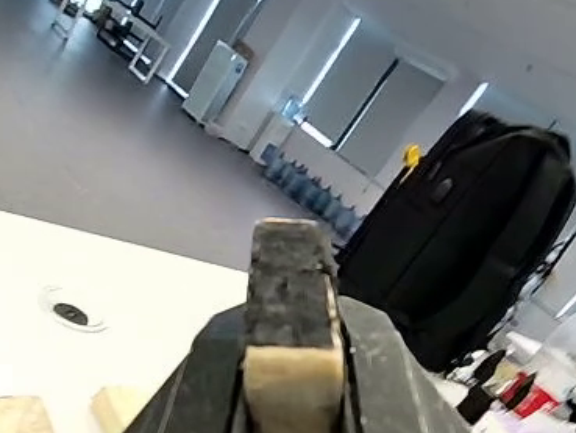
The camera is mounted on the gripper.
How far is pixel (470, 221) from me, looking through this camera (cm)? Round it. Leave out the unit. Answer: 69
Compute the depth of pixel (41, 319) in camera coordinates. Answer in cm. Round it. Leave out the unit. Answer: 36
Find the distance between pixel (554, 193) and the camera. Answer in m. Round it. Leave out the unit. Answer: 0.70
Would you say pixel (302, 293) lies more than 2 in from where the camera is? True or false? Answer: true
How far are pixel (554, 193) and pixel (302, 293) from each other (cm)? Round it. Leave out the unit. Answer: 74
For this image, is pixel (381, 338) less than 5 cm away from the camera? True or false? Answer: false
